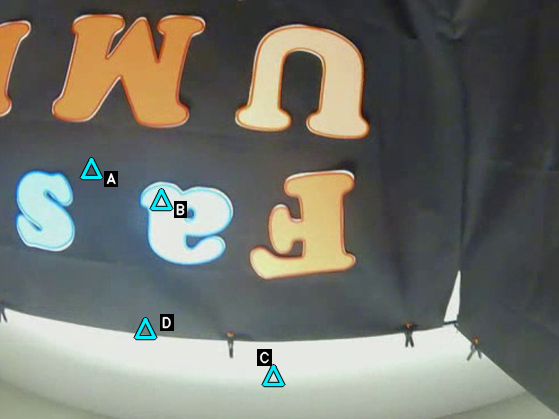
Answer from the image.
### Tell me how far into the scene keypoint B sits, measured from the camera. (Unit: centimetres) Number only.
82.8

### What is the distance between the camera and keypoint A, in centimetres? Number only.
77.9

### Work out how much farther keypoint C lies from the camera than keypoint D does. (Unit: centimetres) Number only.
45.9

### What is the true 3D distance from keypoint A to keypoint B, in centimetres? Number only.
19.4

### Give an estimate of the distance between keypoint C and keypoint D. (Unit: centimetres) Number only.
70.4

